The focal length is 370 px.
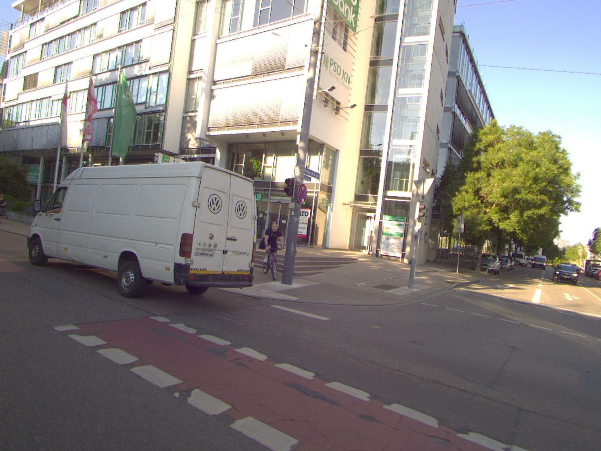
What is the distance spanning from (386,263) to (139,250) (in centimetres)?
1541

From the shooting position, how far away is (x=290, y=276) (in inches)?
448

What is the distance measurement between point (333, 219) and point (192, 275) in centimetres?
1909

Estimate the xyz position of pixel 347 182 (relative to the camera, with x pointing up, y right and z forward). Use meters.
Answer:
(2.90, 3.27, 25.99)

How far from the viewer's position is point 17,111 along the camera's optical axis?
46807mm

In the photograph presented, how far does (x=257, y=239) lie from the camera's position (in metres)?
7.27

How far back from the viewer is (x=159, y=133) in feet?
101

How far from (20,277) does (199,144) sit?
23.7 metres

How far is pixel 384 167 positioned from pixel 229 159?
1212cm

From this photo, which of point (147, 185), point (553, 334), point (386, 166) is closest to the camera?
point (147, 185)

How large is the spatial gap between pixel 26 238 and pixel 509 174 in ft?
88.1

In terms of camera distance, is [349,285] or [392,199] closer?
[349,285]

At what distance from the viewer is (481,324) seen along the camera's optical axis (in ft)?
29.0

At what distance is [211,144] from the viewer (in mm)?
27603

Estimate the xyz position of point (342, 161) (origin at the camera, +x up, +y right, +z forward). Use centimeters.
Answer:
(416, 287, 2519)

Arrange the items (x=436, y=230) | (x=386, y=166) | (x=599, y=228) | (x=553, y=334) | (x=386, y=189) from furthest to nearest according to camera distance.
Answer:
(x=599, y=228), (x=436, y=230), (x=386, y=189), (x=386, y=166), (x=553, y=334)

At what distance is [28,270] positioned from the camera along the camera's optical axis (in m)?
8.45

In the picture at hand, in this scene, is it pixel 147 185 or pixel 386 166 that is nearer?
pixel 147 185

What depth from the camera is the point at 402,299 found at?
37.0 ft

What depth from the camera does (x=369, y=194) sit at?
89.0ft

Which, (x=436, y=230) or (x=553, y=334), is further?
(x=436, y=230)

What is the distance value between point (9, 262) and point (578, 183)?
1158 inches

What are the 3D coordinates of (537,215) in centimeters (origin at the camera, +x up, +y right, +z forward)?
(64, 1523, 2373)
